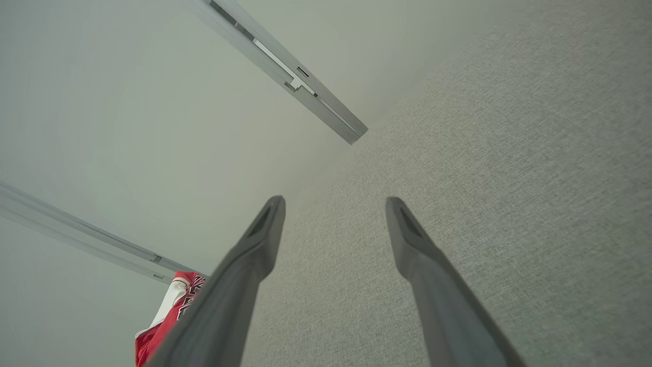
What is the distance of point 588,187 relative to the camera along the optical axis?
0.145 metres

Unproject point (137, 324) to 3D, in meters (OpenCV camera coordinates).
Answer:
(-0.663, 0.500, 0.860)

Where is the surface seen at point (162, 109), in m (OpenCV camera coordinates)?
(-0.468, -0.210, 0.712)

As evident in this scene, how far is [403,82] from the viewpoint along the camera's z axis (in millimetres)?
664

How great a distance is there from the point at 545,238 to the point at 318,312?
20.6 centimetres

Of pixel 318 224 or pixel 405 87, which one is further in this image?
pixel 405 87

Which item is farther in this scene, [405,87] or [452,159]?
[405,87]

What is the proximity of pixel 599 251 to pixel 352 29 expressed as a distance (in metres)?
0.621

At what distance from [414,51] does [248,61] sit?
42.0cm

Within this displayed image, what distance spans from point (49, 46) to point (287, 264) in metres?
0.855

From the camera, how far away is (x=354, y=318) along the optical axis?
0.730ft

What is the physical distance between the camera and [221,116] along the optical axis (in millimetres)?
725

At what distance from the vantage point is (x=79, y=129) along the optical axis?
2.448ft

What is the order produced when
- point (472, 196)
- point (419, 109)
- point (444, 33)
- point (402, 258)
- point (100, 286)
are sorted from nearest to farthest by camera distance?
point (402, 258) → point (472, 196) → point (419, 109) → point (444, 33) → point (100, 286)

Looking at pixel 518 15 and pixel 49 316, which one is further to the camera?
pixel 49 316

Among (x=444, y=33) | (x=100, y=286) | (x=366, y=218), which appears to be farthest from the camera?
(x=100, y=286)

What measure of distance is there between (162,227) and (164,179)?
25.1cm

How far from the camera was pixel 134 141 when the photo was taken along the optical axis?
0.772 meters

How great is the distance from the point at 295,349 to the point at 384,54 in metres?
0.640

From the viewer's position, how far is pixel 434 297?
0.069 meters

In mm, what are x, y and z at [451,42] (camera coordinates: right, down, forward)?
(306, -342, 606)

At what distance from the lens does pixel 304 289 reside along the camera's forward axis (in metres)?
0.300

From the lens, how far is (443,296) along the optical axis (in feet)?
0.222
